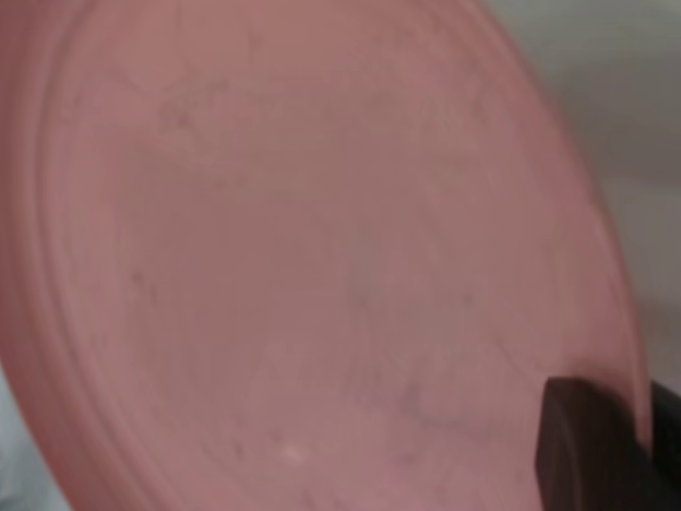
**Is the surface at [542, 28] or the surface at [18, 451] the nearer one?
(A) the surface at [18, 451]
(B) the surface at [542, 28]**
B

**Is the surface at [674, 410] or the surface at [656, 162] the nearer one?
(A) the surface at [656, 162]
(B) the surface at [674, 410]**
B

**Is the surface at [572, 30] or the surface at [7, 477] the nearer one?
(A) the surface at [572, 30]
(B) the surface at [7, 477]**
A

